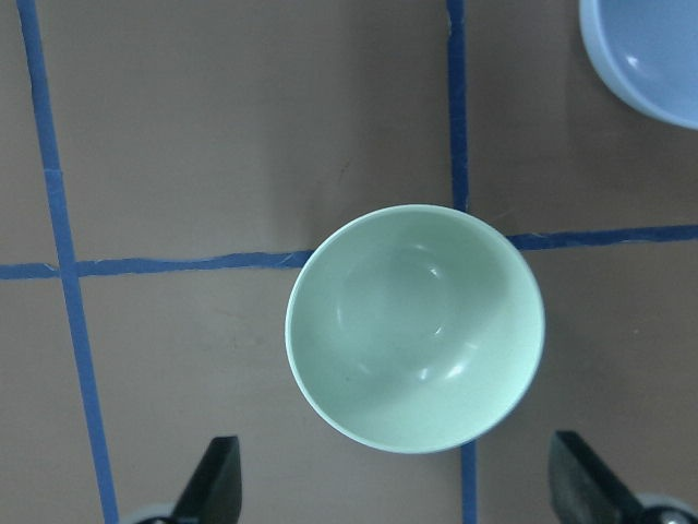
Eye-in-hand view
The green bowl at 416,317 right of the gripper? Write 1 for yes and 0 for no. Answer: 1
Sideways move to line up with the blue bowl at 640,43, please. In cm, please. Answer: right: 14.7 centimeters
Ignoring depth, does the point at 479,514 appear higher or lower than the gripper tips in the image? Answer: lower
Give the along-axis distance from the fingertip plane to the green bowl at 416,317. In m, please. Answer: 0.147 meters
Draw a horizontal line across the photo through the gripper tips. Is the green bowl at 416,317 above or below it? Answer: above
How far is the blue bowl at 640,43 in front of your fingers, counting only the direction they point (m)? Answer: 0.140 meters
